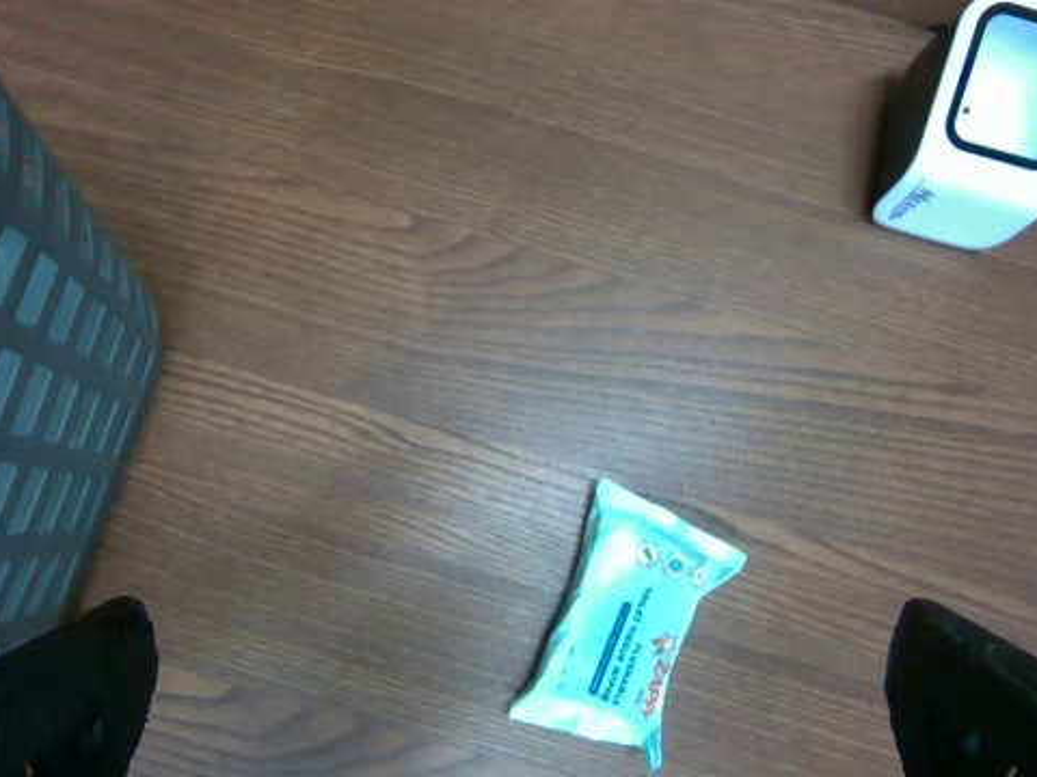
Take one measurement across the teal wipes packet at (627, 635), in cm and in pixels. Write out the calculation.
Real size ≈ 12.3 cm
Edges: (588, 736), (674, 515)
Size in pixels = sqrt((674 - 588)^2 + (736 - 515)^2) = 237 px
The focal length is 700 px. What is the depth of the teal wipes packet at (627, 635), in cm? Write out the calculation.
Distance from the camera = focal length * real size / size in pixels = 700 * 12.3 / 237 = 36.3 cm
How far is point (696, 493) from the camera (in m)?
0.409
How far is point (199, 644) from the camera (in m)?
0.369
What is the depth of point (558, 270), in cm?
43.1
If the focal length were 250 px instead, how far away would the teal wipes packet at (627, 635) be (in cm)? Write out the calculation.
Distance from the camera = focal length * real size / size in pixels = 250 * 12.3 / 237 = 13.0 cm
